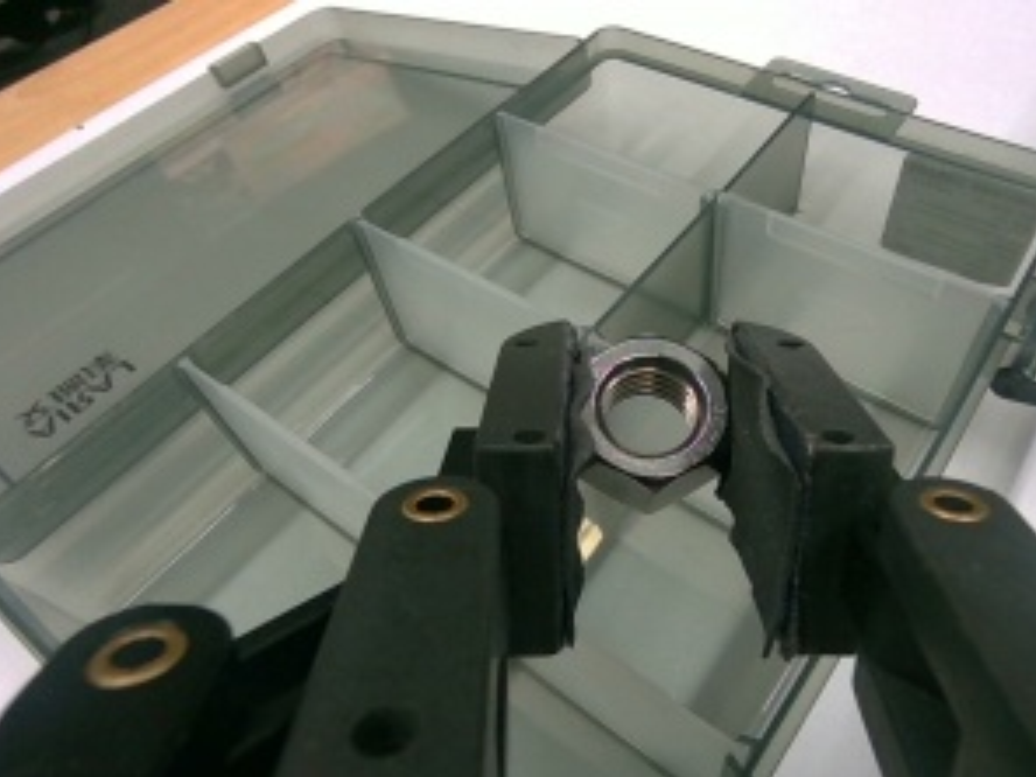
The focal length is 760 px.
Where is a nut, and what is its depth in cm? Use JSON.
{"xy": [645, 369], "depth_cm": 10.6}
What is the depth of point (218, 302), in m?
0.218
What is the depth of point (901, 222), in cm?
19.8
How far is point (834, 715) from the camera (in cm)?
14.2
